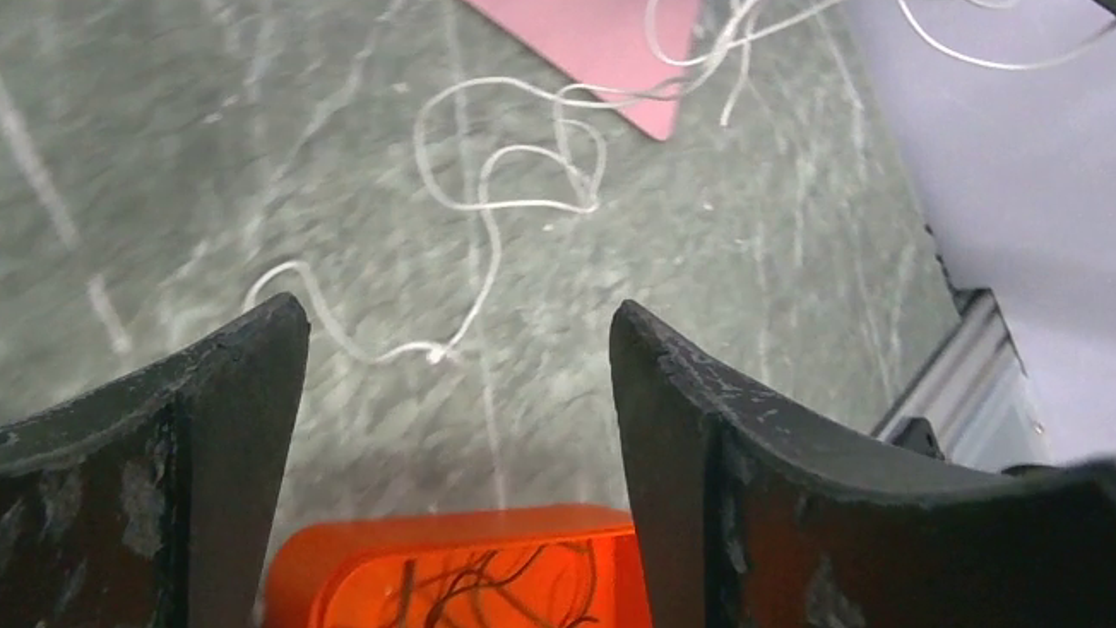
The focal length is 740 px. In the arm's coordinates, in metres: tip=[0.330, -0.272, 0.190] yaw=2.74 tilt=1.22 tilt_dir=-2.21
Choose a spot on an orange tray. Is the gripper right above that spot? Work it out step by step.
Orange tray: at (521, 570)
Spot straight below the gripper: (222, 362)
Error right in the image ≈ 0.148 m
Error up in the image ≈ -0.089 m
Image right, in the arm's axes = (cos(yaw), sin(yaw)) = (cos(2.74), sin(2.74)) = (-0.920, 0.391)
Image up, in the arm's axes = (-sin(yaw), cos(yaw)) = (-0.391, -0.920)
Move = error right × image right + error up × image up = 0.148 × (-0.920, 0.391) + (-0.089) × (-0.391, -0.920) = (-0.101, 0.140) m
New position = tip + move = (0.330, -0.272) + (-0.101, 0.140) = (0.229, -0.132) m
Distance to move = √((-0.101)² + 0.140²) = 0.173 m
Lined up (within 0.02 m)? 0.173 ≥ 0.02, so no
